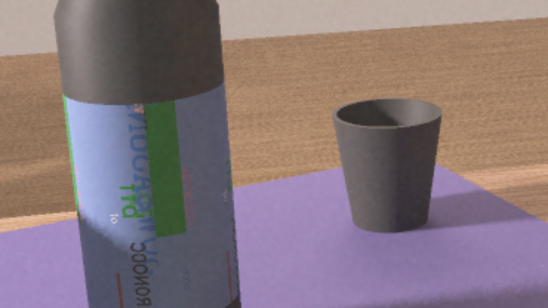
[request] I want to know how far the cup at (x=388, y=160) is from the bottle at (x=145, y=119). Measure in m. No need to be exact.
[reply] Roughly 0.24 m in a straight line.
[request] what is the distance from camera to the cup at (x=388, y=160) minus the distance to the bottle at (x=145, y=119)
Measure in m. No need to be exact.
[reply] 0.20 m farther.
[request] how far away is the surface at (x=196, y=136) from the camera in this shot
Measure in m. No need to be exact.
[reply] The depth is 0.50 m.
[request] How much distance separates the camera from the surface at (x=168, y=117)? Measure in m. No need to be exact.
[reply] That's 0.49 m.
